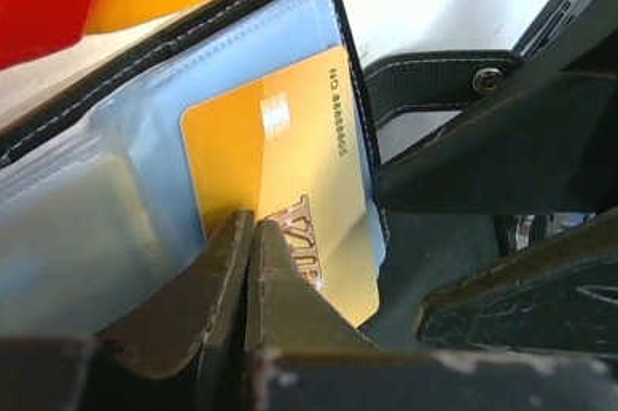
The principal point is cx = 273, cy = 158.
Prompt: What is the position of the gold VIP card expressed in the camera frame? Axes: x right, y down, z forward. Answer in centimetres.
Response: (-0.1, -0.3, 15.5)

